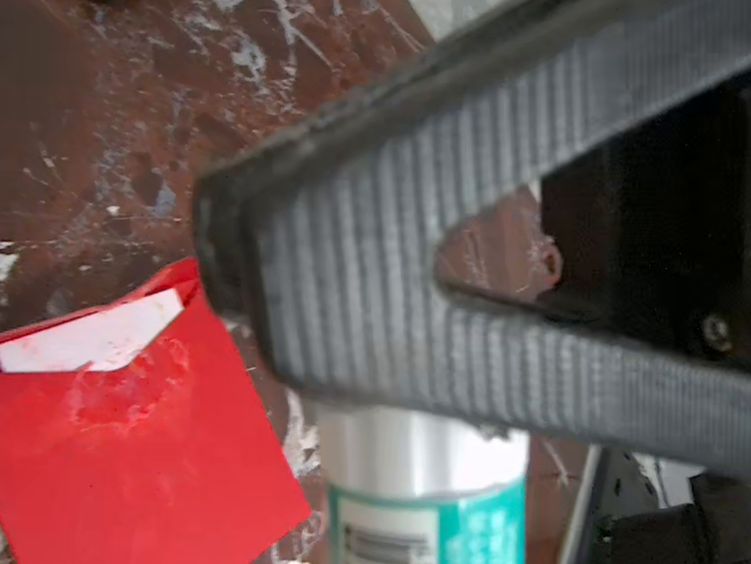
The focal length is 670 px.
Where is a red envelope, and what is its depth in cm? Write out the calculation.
Pixel: (136, 477)
Opposite edges: (3, 530), (264, 410)
Size in pixels = sqrt((264 - 3)^2 + (530 - 410)^2) = 287 px
Physical size: about 10.6 cm
Distance = focal length * physical size / size in pixels = 670 * 10.6 / 287 = 24.7 cm
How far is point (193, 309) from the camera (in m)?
0.288
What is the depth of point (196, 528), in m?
0.256
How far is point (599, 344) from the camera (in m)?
0.062
